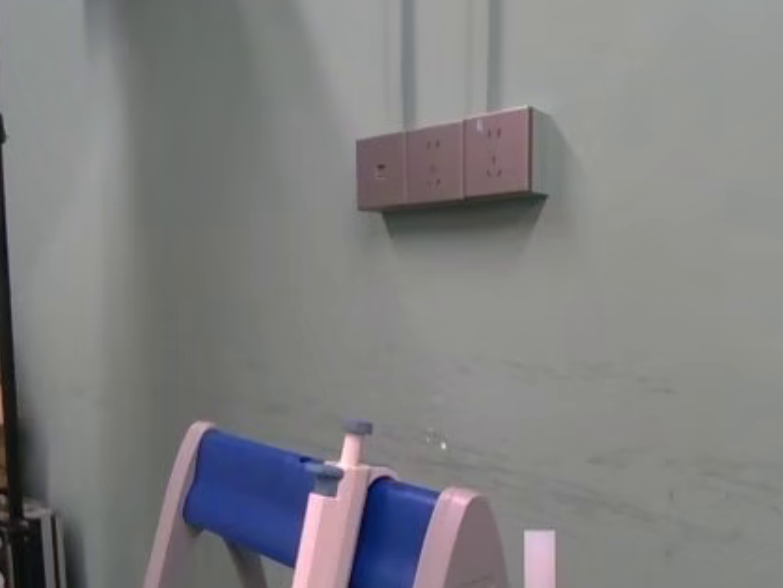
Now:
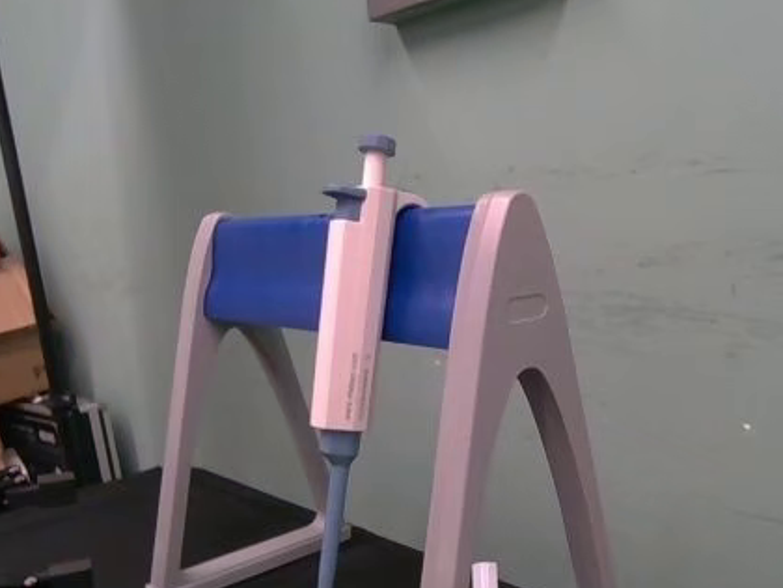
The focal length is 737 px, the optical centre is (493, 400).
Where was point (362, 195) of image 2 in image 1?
[340, 474]
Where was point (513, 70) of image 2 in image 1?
[485, 271]
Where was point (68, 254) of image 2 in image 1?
[40, 359]
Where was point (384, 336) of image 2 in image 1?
out of view
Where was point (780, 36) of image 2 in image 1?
[717, 286]
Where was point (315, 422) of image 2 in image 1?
out of view
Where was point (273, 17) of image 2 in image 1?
[268, 184]
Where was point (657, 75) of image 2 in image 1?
[611, 299]
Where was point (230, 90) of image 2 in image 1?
[221, 239]
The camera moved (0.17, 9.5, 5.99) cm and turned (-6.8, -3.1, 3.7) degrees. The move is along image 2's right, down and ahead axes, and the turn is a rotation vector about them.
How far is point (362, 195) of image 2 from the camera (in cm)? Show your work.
Same point in image 1: (340, 474)
Lens distortion: small
With the camera's turn undone = (340, 474) rotated by (6.8, 3.1, -3.7) degrees = (384, 394)
Parallax in y = 394 - 195 = 199 px
Pixels from centre = 394 - 400 = -6 px
Depth = (focal length * move down - pixels from centre * move ahead) / parallax = (737 * 9.5 - (-6) * 5.99) / 199 = (7001.5 - (-35.94)) / 199 = 7037.44 / 199 = 35.4 cm
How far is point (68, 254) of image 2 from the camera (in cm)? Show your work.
Same point in image 1: (40, 359)
Lens distortion: small
With the camera's turn undone = (40, 359) rotated by (6.8, 3.1, -3.7) degrees = (84, 301)
Parallax in y = 301 - 254 = 47 px
Pixels from centre = 301 - 400 = -99 px
Depth = (focal length * move down - pixels from centre * move ahead) / parallax = (737 * 9.5 - (-99) * 5.99) / 47 = (7001.5 - (-593.01)) / 47 = 7594.51 / 47 = 161.6 cm
